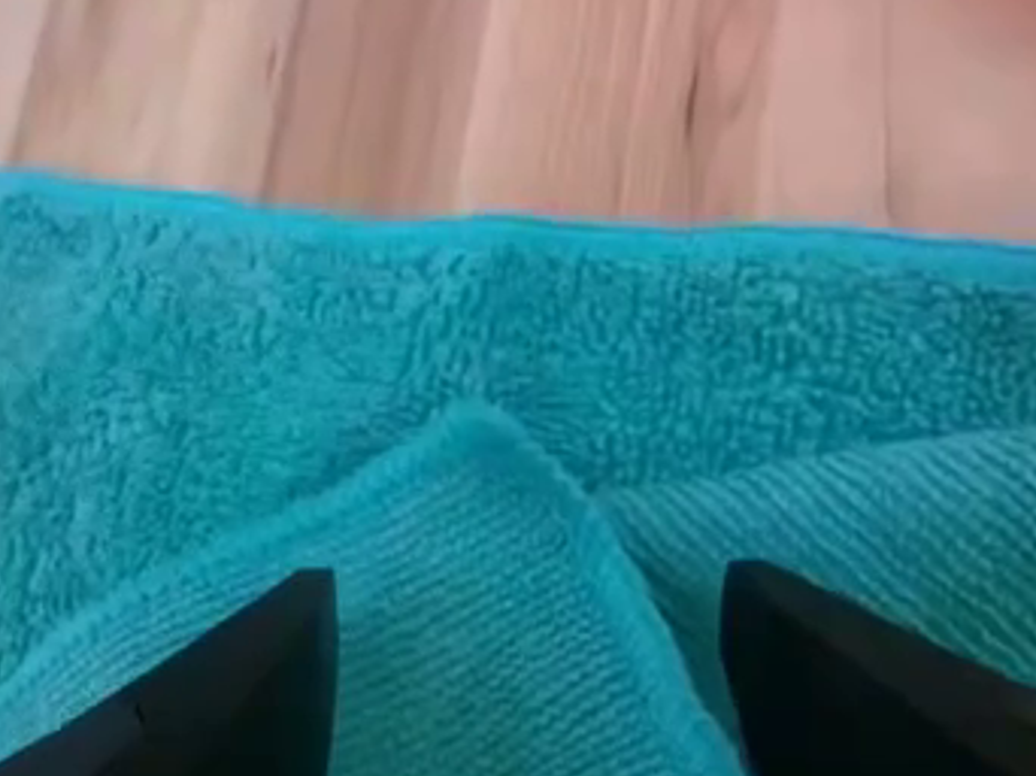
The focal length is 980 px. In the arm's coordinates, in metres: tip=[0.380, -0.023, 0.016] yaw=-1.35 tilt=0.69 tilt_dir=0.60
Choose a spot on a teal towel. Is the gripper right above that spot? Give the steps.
Teal towel: at (507, 413)
Going straight down, the gripper lands at: (549, 623)
Offset right in the image ≈ -0.005 m
Offset up in the image ≈ 0.028 m
Image right, in the arm's axes = (cos(yaw), sin(yaw)) = (cos(-1.35), sin(-1.35)) = (0.219, -0.976)
Image up, in the arm's axes = (-sin(yaw), cos(yaw)) = (0.976, 0.219)
Move = offset right × image right + offset up × image up = -0.005 × (0.219, -0.976) + 0.028 × (0.976, 0.219) = (0.026, 0.011) m
Goal = tip + move = (0.380, -0.023) + (0.026, 0.011) = (0.406, -0.012) m
Distance to move = √(0.026² + 0.011²) = 0.028 m
Lined up (within 0.02 m)? 0.028 ≥ 0.02, so no
